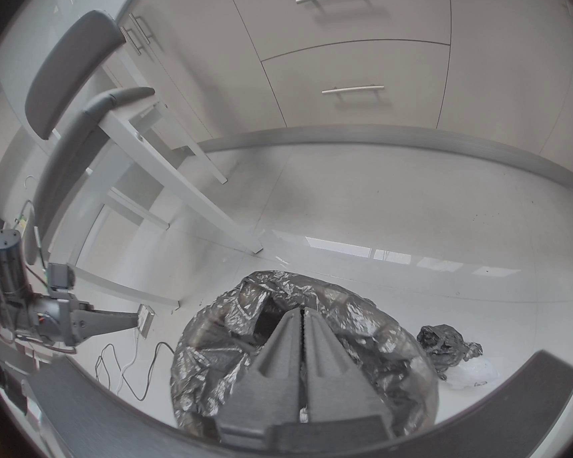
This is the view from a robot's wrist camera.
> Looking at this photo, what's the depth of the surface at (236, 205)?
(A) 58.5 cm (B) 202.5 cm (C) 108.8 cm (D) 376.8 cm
A
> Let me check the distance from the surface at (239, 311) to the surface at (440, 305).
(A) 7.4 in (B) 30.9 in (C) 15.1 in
C
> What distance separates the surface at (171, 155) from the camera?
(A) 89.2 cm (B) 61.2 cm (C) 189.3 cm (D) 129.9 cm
A
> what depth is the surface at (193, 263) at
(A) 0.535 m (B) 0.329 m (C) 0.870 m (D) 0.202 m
A
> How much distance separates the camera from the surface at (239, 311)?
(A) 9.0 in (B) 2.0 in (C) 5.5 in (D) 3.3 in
C
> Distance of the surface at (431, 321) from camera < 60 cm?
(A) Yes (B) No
A
